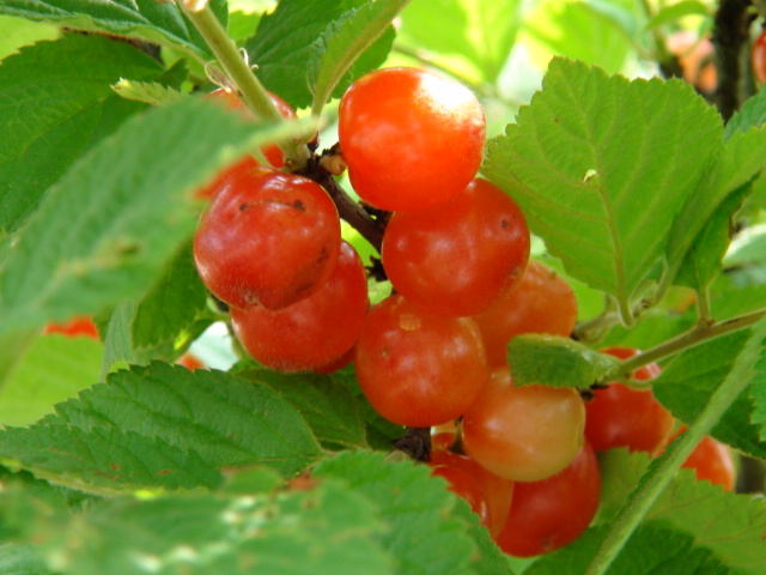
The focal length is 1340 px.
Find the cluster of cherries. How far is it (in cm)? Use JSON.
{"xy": [424, 306], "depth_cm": 12.2}
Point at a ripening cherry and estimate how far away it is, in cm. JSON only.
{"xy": [457, 250], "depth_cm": 11.8}
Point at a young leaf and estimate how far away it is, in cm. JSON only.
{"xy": [199, 415], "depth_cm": 11.8}
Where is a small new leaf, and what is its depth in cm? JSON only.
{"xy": [557, 362], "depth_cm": 12.5}
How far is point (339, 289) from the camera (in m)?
0.120
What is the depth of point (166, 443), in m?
0.113
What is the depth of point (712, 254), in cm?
12.6
